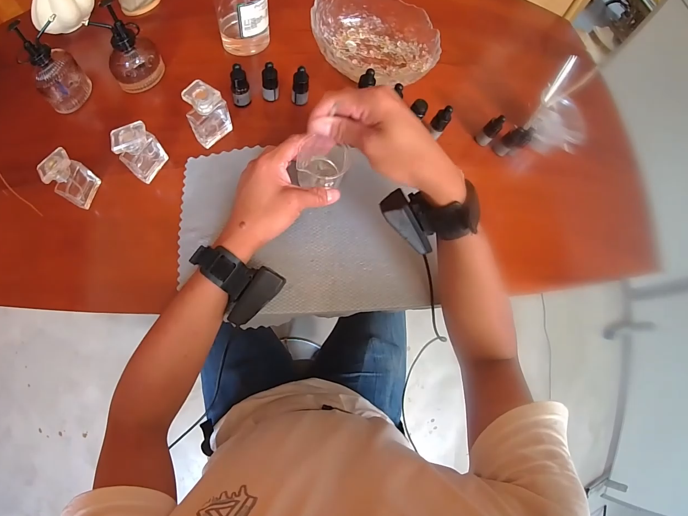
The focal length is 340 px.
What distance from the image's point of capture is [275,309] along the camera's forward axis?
1.269 ft

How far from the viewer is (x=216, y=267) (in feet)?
1.05

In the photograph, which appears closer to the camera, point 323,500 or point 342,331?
point 323,500

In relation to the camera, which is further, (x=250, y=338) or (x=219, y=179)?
(x=250, y=338)

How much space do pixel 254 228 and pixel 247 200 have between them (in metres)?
0.04

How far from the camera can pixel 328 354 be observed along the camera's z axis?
66.1 cm

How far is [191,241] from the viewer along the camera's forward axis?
1.235ft

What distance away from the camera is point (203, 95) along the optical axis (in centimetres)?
32.2

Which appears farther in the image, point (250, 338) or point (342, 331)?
point (342, 331)

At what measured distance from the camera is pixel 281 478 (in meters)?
0.25

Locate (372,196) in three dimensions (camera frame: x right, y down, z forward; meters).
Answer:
(0.037, -0.077, 0.427)

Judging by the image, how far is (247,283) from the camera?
34.3 cm

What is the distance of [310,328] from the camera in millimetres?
1187

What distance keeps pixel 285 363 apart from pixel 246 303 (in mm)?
317

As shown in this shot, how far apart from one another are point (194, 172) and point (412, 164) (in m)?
0.27

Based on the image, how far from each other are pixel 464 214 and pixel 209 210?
0.29m

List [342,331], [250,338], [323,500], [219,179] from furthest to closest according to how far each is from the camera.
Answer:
[342,331] → [250,338] → [219,179] → [323,500]

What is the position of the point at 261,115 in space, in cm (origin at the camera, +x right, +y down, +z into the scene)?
(-10.5, -19.6, 42.6)

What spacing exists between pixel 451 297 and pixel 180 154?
0.38 m

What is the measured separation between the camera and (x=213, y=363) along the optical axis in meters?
0.57

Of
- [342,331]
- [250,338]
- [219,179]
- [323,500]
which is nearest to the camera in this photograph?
[323,500]

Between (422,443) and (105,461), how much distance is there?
117.2 cm

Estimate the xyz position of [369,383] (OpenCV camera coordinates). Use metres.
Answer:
(0.054, 0.227, 0.592)
